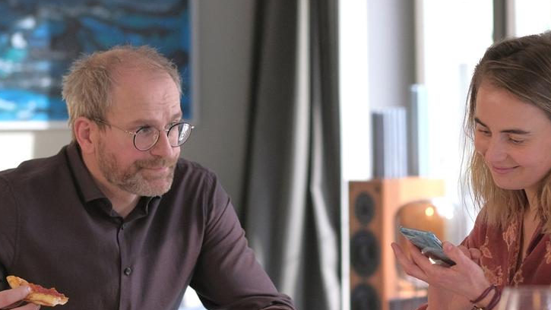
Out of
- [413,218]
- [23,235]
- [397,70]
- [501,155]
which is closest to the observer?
[501,155]

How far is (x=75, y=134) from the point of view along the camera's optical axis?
8.29ft

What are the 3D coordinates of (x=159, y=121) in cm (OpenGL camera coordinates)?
(-27, 8, -242)

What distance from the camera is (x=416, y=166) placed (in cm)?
493

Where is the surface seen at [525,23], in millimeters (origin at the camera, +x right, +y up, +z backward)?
(1085, 572, -4454)

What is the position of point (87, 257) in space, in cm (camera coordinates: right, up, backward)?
(-44, -24, -239)

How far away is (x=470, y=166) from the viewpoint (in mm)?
2303

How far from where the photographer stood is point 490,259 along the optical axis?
2.15 m

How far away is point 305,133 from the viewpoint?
18.4 feet

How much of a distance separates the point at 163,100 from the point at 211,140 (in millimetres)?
3588

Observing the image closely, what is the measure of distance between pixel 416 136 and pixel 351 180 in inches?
15.1

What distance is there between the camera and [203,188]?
8.46 ft

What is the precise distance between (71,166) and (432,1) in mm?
3450

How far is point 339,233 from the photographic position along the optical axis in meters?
5.62

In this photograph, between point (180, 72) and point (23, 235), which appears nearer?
point (23, 235)

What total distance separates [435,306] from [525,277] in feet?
0.65

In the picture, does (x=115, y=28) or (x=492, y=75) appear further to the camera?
(x=115, y=28)

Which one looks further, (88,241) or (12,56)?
(12,56)

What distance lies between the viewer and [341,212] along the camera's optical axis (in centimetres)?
565

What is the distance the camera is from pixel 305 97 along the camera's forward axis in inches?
221

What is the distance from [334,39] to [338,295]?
1383 millimetres

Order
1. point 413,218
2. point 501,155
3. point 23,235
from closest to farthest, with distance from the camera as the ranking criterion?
point 501,155
point 23,235
point 413,218

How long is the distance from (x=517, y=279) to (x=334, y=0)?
3.66 meters
